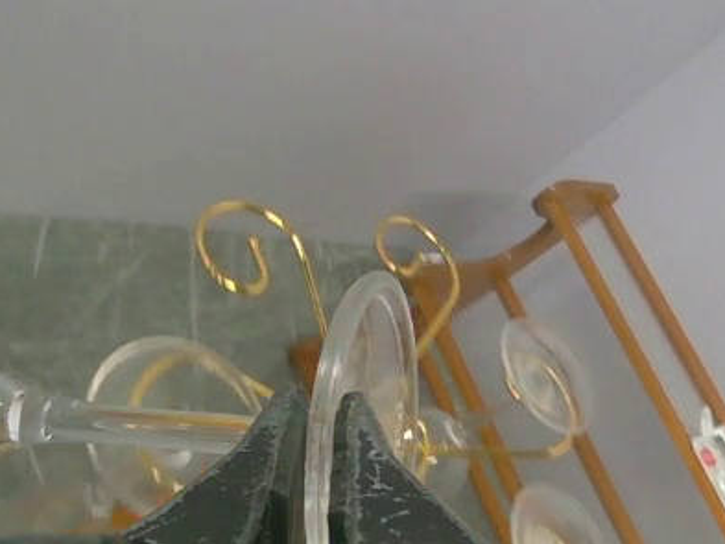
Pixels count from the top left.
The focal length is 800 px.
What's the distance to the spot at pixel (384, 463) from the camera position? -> 0.104 meters
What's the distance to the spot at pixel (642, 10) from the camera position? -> 0.734 meters
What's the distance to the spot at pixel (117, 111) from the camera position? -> 0.631 meters
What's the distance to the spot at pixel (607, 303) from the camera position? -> 0.637 meters
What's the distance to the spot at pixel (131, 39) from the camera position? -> 0.571 meters
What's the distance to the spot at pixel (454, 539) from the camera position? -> 0.080 meters
